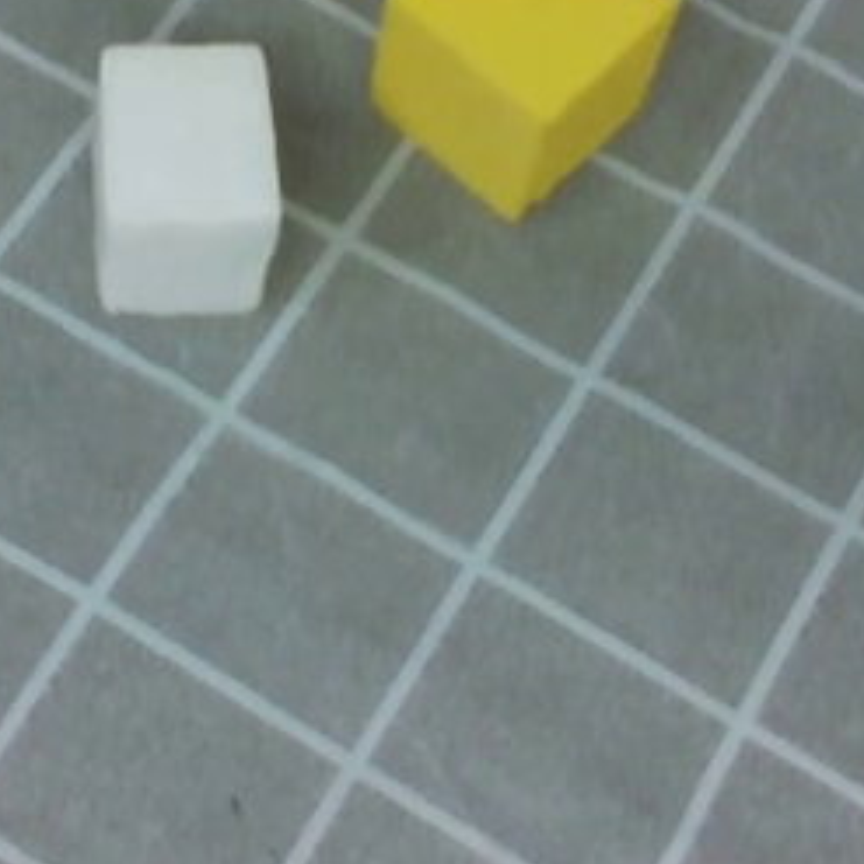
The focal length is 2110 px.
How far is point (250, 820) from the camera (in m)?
0.330
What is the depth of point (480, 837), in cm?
33.2
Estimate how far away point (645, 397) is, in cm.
36.5
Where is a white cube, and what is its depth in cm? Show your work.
Pixel: (183, 138)
Opposite edges: (188, 47), (188, 313)
Size in the image = 313 - 47 = 266 px
Actual size ≈ 4.5 cm
Distance = focal length · actual size / size in the image = 2110 · 4.5 / 266 = 35.7 cm
